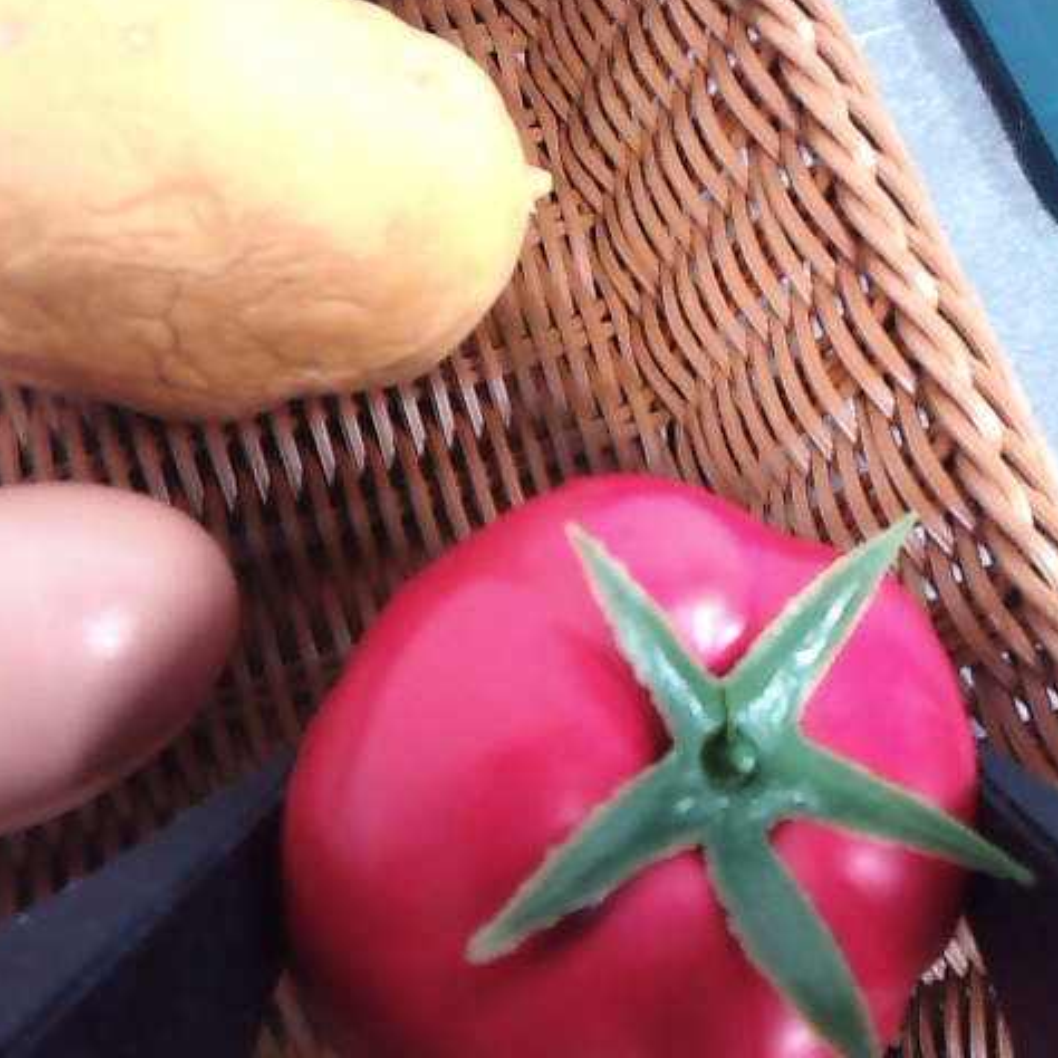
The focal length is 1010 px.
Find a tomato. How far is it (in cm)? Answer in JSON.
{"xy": [641, 880], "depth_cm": 8.9}
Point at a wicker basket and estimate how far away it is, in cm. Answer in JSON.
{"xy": [842, 324], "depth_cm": 14.8}
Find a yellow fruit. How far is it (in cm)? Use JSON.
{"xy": [195, 186], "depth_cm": 12.6}
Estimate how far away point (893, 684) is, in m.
0.10
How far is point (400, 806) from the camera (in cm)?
9.2
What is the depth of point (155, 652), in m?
0.14
